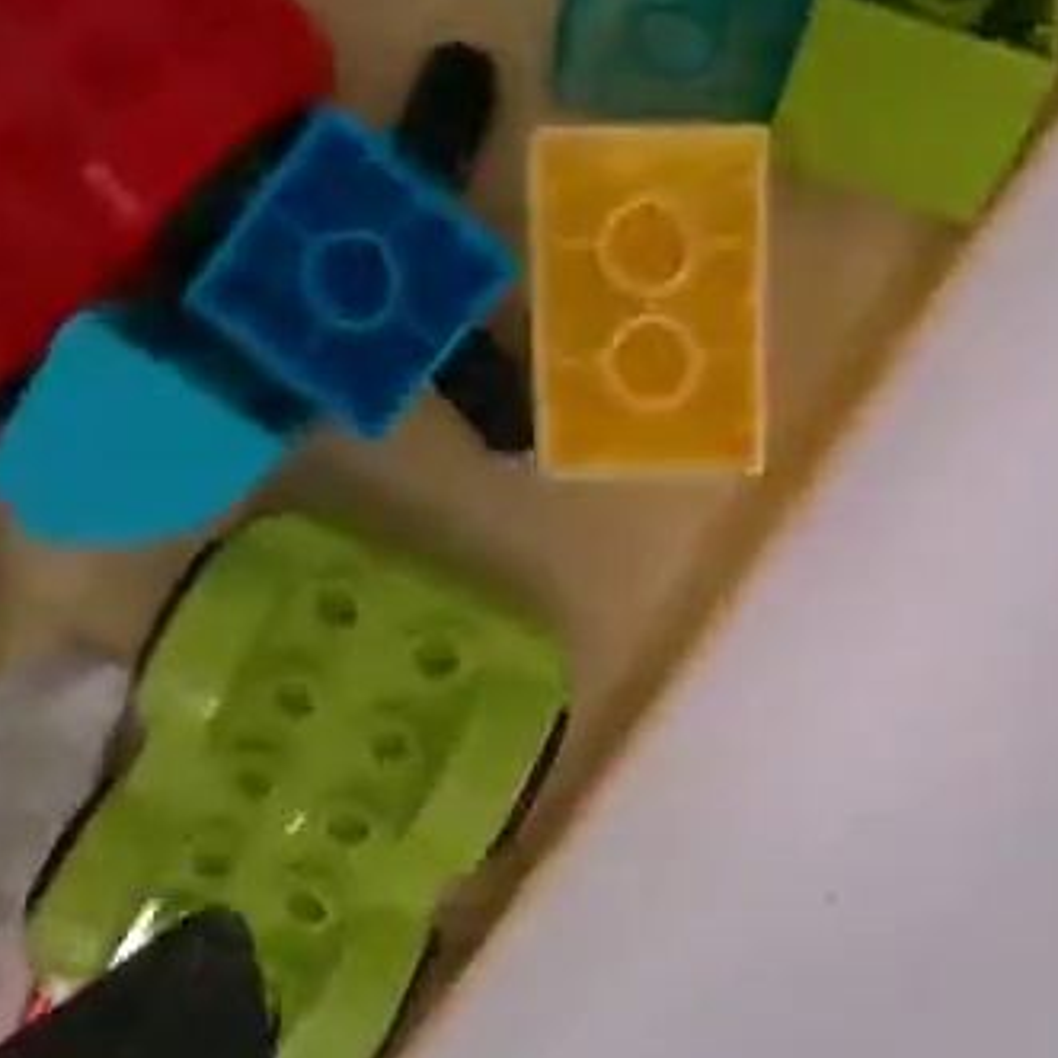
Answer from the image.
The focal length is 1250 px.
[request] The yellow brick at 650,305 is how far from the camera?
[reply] approx. 0.175 m
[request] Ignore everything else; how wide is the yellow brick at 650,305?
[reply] approx. 0.033 m
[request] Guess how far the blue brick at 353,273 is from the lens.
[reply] approx. 0.170 m
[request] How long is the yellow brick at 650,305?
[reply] approx. 0.048 m
